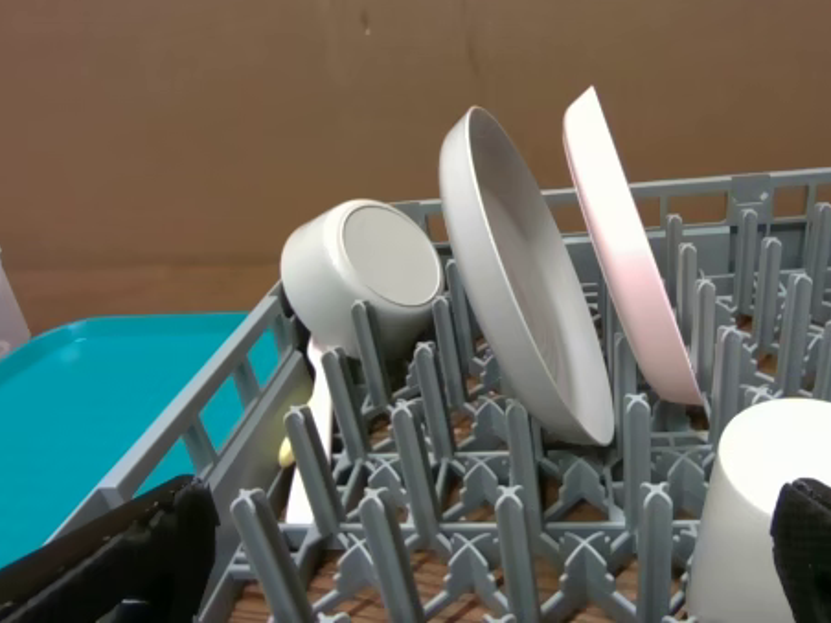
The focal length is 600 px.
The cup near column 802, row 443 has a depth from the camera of 19 cm.
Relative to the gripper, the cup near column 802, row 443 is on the right.
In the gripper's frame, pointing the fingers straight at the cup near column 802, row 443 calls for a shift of 10 cm right and 5 cm down.
